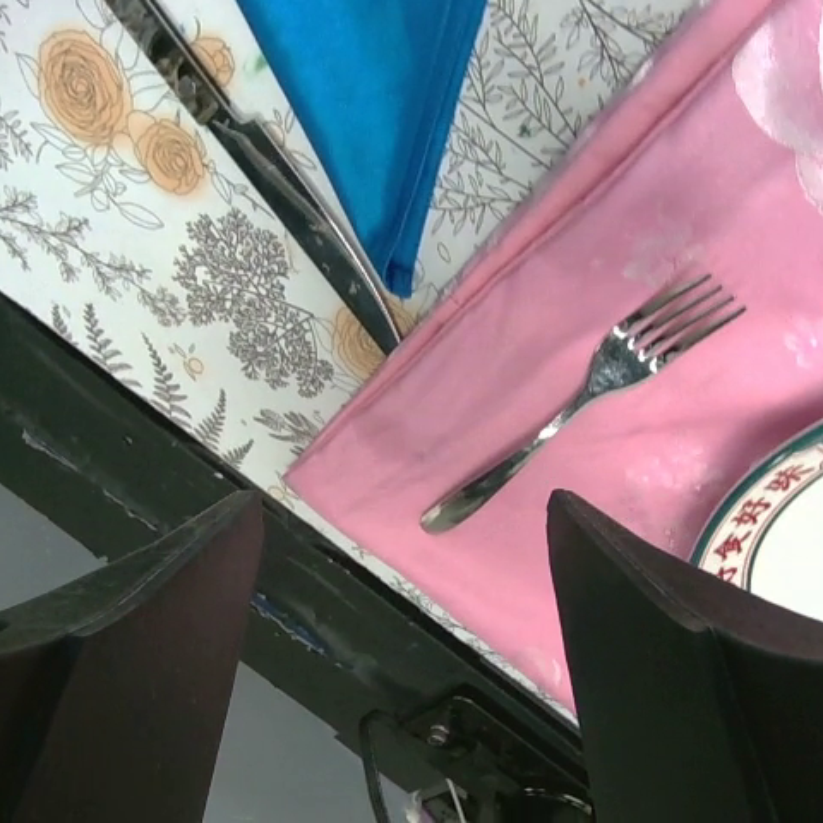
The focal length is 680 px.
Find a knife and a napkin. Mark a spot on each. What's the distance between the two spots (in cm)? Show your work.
Knife: at (330, 244), depth ≈ 25.6 cm
Napkin: at (367, 69), depth ≈ 21.6 cm
Difference in the image plane ≈ 4.9 cm
Depth difference = 25.6 - 21.6 = 4.0 cm
Straight-line distance = √(difference in the image plane² + depth difference²) = √(4.9² + 4.0²) = 6.3 cm
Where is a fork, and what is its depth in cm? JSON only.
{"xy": [679, 316], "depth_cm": 22.6}
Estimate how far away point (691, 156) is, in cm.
19.2
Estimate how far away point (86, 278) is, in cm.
29.9
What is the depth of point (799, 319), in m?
0.216
